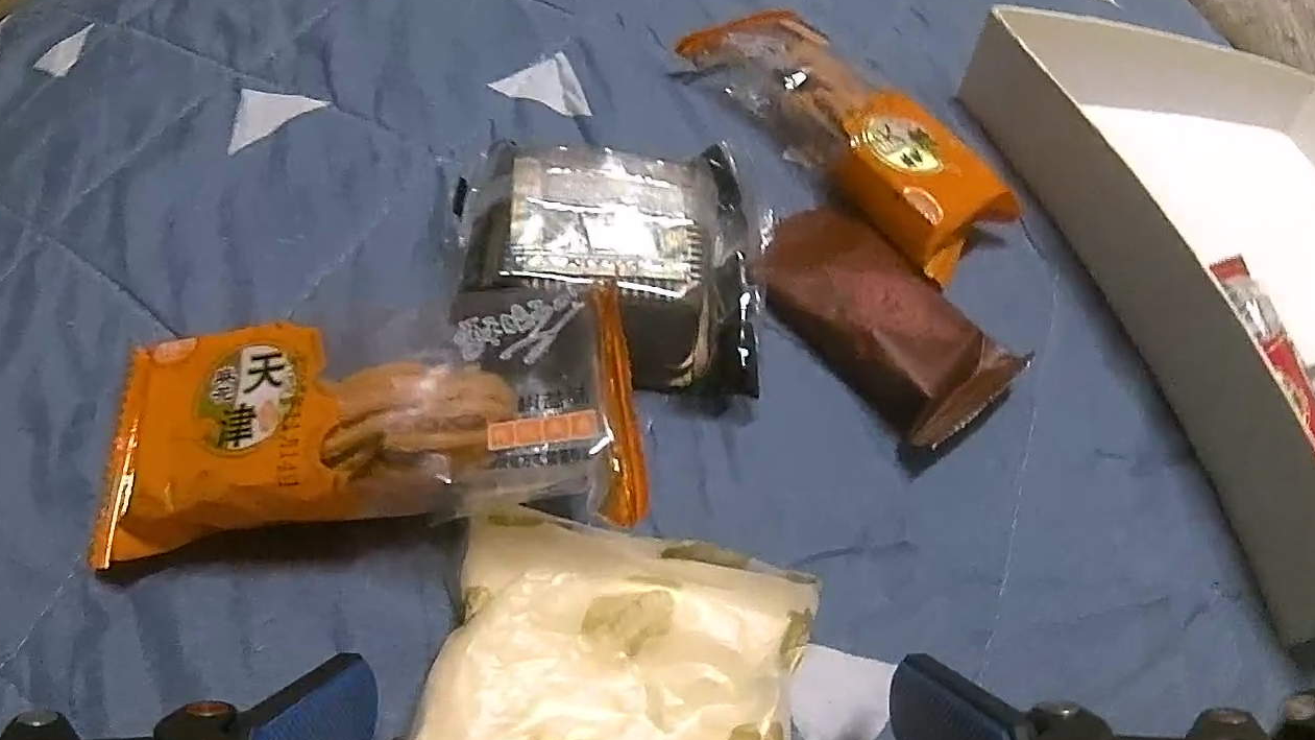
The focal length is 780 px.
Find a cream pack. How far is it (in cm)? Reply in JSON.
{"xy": [626, 711], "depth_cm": 14.5}
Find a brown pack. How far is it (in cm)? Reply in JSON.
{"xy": [876, 325], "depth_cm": 21.1}
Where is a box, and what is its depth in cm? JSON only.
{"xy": [1105, 220], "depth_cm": 23.6}
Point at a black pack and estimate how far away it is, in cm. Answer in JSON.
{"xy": [626, 262], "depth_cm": 18.8}
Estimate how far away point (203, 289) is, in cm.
19.6
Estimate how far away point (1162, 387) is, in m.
0.232
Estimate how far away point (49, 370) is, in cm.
17.7
